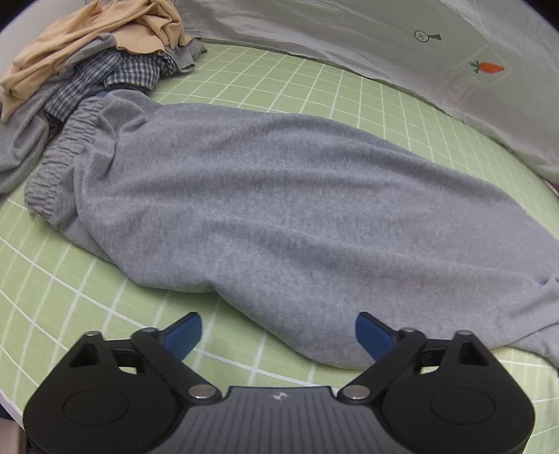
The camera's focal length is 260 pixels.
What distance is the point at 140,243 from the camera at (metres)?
Approx. 0.170 metres.
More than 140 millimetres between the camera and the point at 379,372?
No.
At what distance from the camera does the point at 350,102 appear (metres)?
Approx. 0.332 metres.
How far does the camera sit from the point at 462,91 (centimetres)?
Approx. 35.2 centimetres.
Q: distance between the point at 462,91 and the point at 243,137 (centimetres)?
Approx. 47.9 centimetres.
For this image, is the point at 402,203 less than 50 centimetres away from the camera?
Yes.
